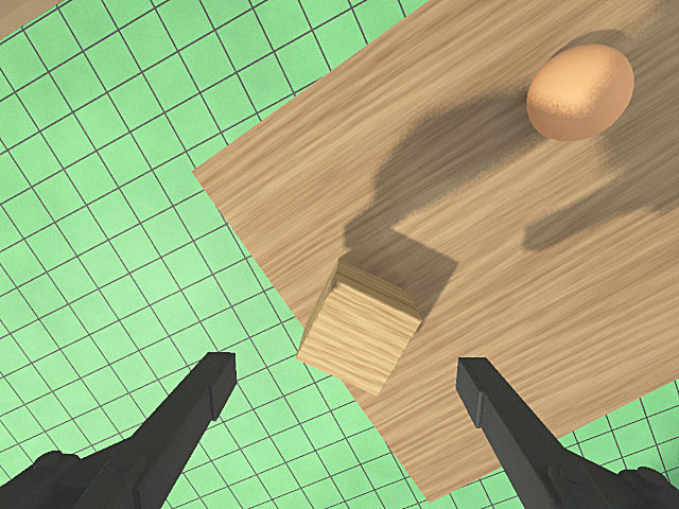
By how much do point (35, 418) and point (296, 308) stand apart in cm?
18.5

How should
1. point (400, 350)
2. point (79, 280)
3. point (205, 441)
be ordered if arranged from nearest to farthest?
1. point (400, 350)
2. point (79, 280)
3. point (205, 441)

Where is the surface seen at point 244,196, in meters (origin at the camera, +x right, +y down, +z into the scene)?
(-0.052, -0.031, 0.190)

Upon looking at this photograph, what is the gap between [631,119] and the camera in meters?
0.178

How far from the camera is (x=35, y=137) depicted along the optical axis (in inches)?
7.31

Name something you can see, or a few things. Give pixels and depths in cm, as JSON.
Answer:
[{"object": "cube", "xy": [359, 328], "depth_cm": 15.8}, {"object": "ball", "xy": [579, 92], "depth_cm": 14.1}]

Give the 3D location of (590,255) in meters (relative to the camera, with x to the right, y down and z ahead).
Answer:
(0.139, 0.000, 0.193)

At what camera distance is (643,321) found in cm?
20.0

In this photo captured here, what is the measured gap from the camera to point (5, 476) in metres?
0.233

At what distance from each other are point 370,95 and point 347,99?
1.2 centimetres

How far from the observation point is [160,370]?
214 mm

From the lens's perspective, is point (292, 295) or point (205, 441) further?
point (205, 441)

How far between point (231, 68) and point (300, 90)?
0.119ft

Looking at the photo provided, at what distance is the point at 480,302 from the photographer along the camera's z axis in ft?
0.656

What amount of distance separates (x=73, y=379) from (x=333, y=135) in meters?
0.216

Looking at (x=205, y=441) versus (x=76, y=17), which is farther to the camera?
(x=205, y=441)

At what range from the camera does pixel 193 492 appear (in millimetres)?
232

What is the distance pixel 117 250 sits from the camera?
0.650ft
